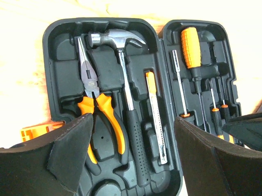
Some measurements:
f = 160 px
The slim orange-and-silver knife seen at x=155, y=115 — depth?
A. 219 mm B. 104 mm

A. 219 mm

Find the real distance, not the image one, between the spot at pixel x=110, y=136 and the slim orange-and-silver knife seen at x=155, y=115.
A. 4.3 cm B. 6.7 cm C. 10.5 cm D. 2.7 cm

B. 6.7 cm

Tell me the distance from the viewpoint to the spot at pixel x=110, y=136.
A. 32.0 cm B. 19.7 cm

B. 19.7 cm

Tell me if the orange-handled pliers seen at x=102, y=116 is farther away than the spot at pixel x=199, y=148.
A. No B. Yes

B. Yes

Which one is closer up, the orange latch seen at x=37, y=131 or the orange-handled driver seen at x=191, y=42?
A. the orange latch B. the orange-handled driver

A. the orange latch

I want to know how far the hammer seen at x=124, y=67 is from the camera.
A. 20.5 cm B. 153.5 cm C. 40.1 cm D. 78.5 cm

A. 20.5 cm

